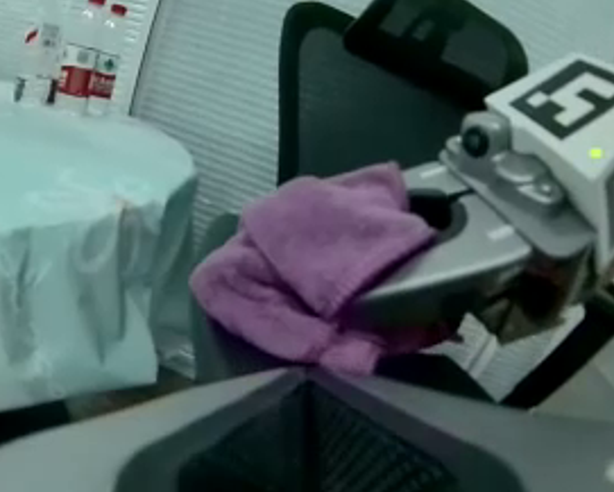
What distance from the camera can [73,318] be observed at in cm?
24.1

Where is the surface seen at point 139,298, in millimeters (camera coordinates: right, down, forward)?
(-171, 57, 330)

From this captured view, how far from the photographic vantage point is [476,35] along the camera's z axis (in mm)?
513

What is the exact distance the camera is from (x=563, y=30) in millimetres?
616

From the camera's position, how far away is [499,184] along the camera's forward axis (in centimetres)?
16.2

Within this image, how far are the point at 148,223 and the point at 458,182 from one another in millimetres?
284

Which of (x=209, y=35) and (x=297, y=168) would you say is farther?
(x=209, y=35)

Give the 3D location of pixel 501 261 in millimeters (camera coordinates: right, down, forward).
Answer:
(85, 8, 141)

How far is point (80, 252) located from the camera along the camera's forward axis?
24.2cm

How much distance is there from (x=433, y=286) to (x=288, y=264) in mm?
62

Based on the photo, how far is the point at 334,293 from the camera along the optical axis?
134 mm

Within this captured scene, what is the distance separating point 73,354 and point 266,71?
0.712 meters

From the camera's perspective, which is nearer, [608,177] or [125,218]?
[608,177]

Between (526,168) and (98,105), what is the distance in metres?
0.756

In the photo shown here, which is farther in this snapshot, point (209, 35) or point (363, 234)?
point (209, 35)

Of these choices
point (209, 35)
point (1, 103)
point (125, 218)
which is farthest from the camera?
point (209, 35)

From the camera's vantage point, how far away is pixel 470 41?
1.695 ft

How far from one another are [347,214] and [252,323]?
0.202 feet

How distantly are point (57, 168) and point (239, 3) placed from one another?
0.639 m

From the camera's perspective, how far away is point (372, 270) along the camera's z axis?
0.138m

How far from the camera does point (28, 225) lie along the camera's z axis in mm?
203

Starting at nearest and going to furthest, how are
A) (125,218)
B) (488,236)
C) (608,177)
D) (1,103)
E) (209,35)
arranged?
1. (608,177)
2. (488,236)
3. (125,218)
4. (1,103)
5. (209,35)

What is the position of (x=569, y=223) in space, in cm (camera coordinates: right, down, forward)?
(11.9, -0.7, 13.5)
